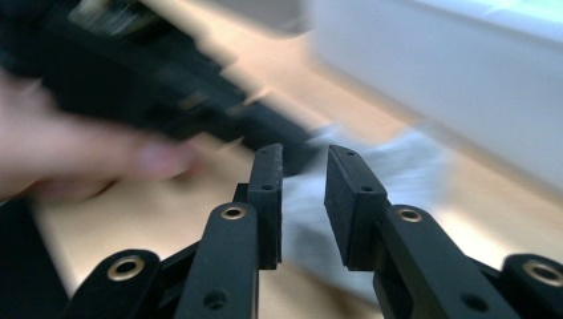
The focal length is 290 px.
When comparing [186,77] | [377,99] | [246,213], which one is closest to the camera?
[246,213]

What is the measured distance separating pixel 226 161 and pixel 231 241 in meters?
0.120

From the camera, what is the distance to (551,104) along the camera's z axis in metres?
0.129

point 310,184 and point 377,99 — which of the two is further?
point 377,99

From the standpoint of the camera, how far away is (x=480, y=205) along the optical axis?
0.147 metres

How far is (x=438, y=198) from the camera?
0.150m

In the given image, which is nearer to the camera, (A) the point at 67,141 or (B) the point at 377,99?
(A) the point at 67,141

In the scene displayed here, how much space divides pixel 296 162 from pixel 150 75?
6.6cm

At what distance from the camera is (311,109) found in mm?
201

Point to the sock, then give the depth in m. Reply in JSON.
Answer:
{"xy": [413, 160], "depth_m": 0.164}

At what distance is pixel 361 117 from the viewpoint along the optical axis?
19.3 centimetres

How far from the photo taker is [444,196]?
15.1 cm

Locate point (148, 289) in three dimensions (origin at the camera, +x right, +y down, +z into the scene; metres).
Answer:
(-0.024, 0.024, 0.052)

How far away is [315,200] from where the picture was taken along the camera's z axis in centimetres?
12.3

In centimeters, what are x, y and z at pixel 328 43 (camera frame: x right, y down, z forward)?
(3.6, -8.7, 21.6)

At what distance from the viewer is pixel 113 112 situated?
4.23 inches

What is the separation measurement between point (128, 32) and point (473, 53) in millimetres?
155

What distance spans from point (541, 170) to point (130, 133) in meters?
0.199
